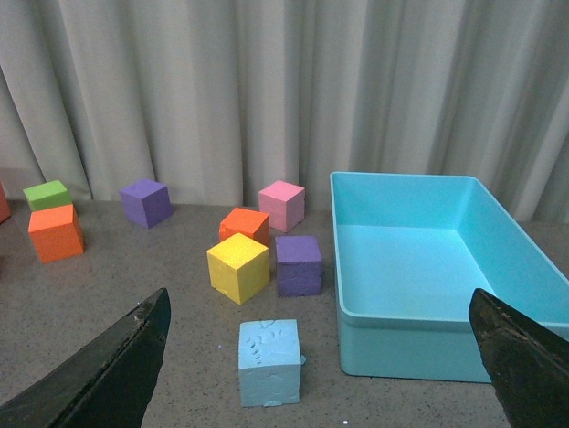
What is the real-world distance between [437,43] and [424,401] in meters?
0.510

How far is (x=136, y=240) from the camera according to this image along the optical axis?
0.615m

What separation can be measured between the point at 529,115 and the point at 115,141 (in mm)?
739

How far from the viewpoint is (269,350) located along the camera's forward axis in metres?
0.351

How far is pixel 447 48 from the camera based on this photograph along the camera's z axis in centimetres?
56.5

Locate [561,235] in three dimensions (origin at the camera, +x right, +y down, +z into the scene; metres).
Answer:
(0.496, 0.039, 0.648)

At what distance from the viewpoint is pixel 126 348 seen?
77mm

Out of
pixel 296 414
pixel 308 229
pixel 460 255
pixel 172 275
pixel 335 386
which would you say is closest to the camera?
pixel 296 414

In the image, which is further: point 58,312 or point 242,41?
point 242,41

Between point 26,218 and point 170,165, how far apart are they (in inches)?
11.30

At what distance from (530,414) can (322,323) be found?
1.276 ft

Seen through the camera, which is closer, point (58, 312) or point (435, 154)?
point (58, 312)

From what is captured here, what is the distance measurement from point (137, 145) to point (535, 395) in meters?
0.693

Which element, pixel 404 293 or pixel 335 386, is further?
pixel 404 293

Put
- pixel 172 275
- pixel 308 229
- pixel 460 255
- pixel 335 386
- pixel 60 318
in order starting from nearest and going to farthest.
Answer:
pixel 335 386 → pixel 60 318 → pixel 172 275 → pixel 460 255 → pixel 308 229

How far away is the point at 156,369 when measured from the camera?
0.298 feet

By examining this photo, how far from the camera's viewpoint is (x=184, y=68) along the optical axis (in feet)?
1.957

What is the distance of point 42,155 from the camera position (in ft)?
2.213

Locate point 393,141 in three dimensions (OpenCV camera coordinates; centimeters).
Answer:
(20.7, -13.8, 69.3)

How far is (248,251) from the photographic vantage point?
486 millimetres

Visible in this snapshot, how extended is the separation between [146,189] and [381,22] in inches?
19.13

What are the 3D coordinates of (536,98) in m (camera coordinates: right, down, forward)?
(0.435, -0.199, 0.624)

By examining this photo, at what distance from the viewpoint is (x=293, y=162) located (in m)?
0.682
